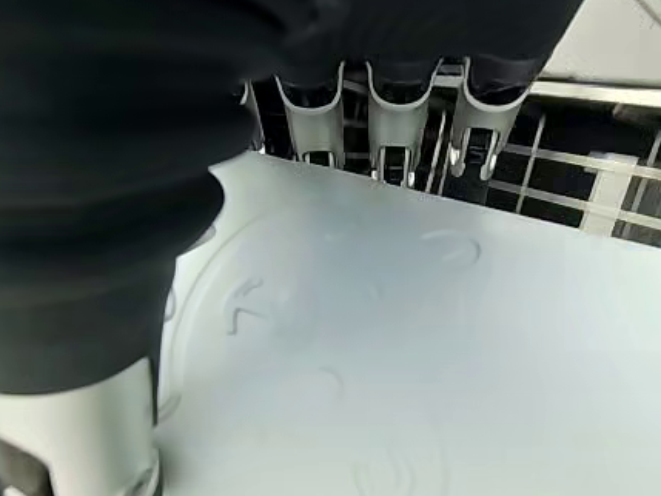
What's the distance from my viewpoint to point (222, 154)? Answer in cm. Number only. 6.5
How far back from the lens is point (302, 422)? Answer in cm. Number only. 9.5
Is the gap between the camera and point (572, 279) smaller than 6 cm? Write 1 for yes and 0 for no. 0
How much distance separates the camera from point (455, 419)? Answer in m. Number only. 0.090
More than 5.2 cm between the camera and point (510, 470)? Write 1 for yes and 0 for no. 1
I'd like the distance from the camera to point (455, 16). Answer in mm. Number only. 73
